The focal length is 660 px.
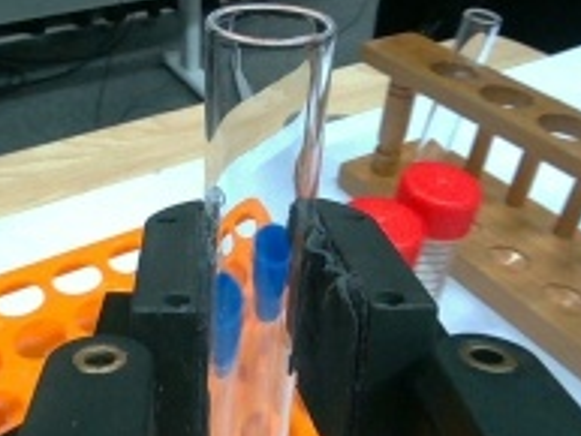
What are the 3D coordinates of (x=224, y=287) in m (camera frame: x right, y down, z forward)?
(-0.008, 0.009, 0.080)

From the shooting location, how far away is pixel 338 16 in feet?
7.908

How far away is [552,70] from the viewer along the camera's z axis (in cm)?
53.1

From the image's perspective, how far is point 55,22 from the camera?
2.082m

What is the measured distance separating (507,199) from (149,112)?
1.487 meters

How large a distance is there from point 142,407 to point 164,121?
42.5 centimetres

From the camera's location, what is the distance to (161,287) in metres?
0.077

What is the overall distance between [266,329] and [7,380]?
142 mm

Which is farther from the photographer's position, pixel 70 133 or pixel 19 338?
pixel 70 133

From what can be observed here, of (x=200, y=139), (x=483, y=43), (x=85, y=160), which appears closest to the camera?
(x=483, y=43)

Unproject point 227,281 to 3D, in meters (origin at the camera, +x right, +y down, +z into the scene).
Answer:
(-0.008, 0.008, 0.080)

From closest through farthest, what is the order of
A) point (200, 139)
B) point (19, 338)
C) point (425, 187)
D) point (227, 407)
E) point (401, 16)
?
point (227, 407)
point (425, 187)
point (19, 338)
point (200, 139)
point (401, 16)

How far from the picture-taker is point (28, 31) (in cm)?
203.8

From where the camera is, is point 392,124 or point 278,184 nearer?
point 278,184

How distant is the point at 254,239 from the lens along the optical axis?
7.6 centimetres

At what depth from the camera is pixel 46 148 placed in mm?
429

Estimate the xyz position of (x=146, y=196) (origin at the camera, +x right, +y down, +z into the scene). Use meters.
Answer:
(-0.082, -0.012, 0.361)

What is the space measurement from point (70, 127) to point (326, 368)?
1.684 metres

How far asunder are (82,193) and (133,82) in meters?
1.605

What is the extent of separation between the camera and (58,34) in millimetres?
2105

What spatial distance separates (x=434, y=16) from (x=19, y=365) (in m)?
1.418

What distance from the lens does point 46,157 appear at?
0.420 metres

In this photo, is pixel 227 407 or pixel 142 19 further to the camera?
pixel 142 19
